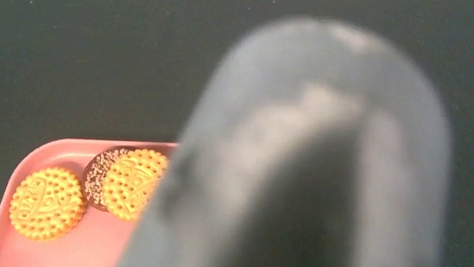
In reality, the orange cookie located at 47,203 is 5 centimetres wide.
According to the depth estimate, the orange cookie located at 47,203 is 25 centimetres from the camera.
